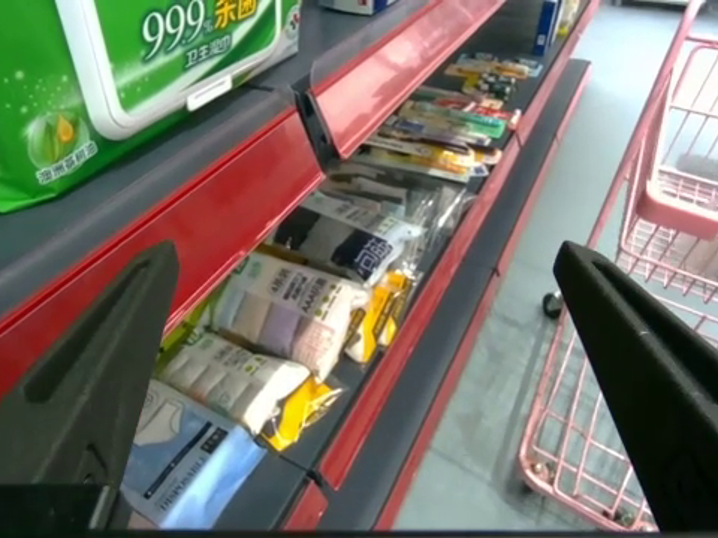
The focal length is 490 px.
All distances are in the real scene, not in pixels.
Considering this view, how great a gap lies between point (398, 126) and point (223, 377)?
0.677 metres

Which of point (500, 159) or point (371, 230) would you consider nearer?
point (371, 230)

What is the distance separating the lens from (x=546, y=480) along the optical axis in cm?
94.7

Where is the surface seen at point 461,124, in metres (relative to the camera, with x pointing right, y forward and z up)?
(0.211, 1.050, 0.300)

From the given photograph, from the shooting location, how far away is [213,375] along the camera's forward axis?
0.561 m

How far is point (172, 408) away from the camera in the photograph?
527 millimetres

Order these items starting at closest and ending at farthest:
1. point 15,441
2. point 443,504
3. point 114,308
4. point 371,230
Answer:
1. point 15,441
2. point 114,308
3. point 371,230
4. point 443,504

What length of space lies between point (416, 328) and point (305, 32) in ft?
1.552

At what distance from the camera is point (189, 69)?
0.194 m

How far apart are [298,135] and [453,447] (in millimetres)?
955

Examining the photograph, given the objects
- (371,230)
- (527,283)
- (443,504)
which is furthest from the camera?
(527,283)

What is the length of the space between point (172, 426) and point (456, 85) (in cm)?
101.8

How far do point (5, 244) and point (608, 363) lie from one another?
176 mm

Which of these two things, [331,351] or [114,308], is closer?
[114,308]

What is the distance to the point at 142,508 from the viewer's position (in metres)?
0.437

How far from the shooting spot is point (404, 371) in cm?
104.2

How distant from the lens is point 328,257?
637 mm

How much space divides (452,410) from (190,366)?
0.704 metres

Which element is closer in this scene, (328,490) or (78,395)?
(78,395)

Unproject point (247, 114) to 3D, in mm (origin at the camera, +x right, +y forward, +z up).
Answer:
(-50, 217, 68)

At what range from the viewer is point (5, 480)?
6.1cm

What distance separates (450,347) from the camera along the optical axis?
1087mm

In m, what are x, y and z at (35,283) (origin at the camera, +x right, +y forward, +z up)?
(-0.098, 0.144, -0.004)
